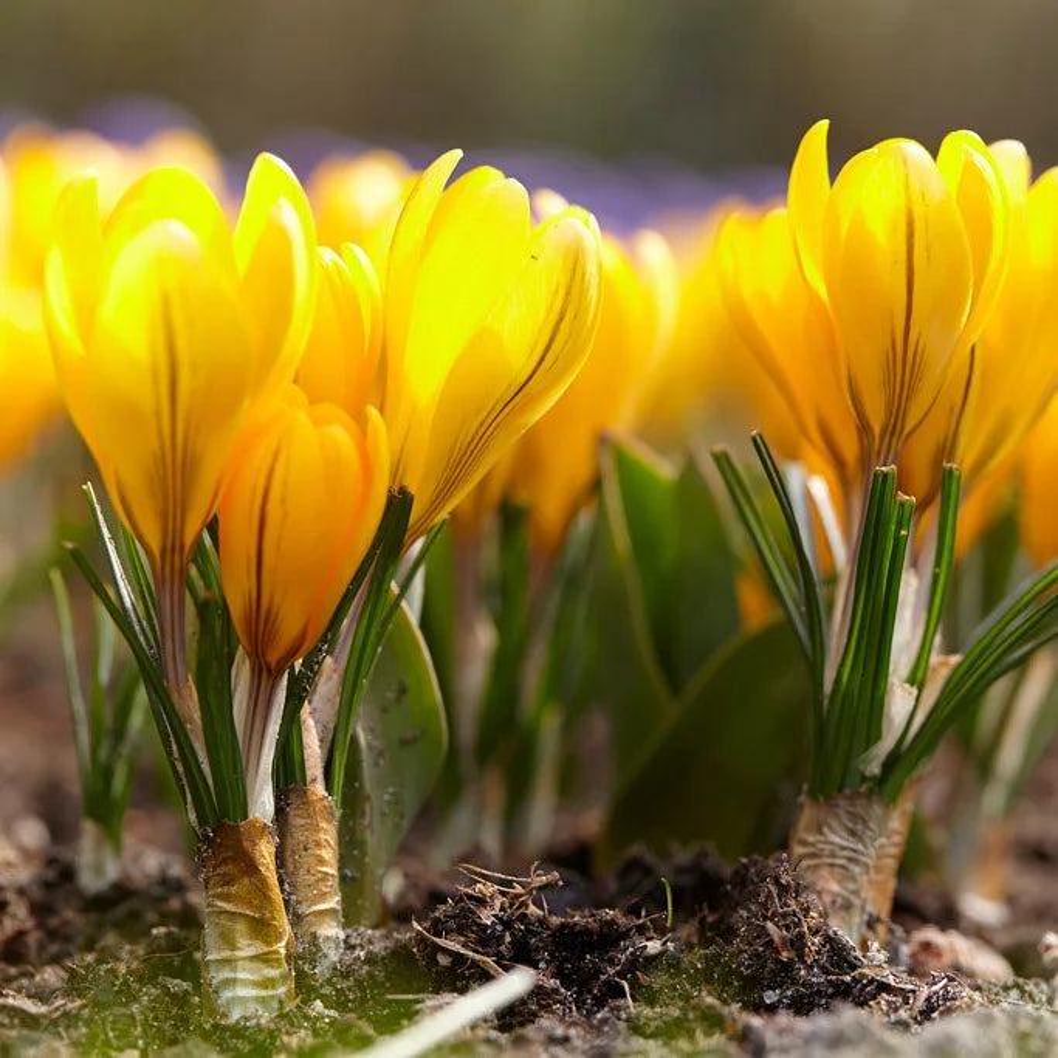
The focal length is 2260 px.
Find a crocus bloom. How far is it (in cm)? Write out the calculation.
Location: (177, 346)
Edge pixels: (168, 680), (191, 174)
Size in the image = sqrt((191 - 168)**2 + (680 - 174)**2) = 507 px
Real size ~ 5.6 cm
Distance from the camera = focal length * real size / size in the image = 2260 * 5.6 / 507 = 25.0 cm
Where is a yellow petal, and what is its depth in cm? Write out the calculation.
Location: (166, 388)
Edge pixels: (160, 567), (169, 220)
Size in the image = sqrt((169 - 160)**2 + (567 - 220)**2) = 347 px
Real size ~ 3.8 cm
Distance from the camera = focal length * real size / size in the image = 2260 * 3.8 / 347 = 24.7 cm
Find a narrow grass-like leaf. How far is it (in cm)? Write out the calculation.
Location: (367, 632)
Edge pixels: (330, 793), (401, 490)
Size in the image = sqrt((401 - 330)**2 + (793 - 490)**2) = 311 px
Real size ~ 3.7 cm
Distance from the camera = focal length * real size / size in the image = 2260 * 3.7 / 311 = 26.9 cm
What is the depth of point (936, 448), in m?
0.288
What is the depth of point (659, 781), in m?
0.360
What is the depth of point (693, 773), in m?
0.359
